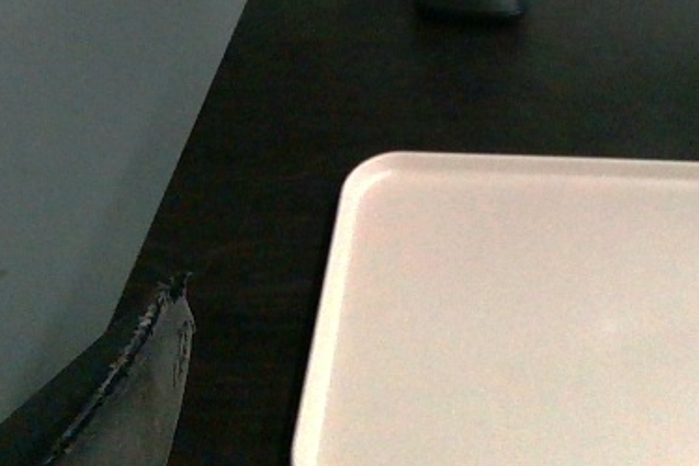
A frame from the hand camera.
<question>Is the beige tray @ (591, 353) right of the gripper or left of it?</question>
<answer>right</answer>
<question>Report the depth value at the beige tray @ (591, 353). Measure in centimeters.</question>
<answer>approx. 37.8 centimeters</answer>
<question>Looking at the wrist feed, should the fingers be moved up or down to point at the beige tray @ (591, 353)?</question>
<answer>down</answer>
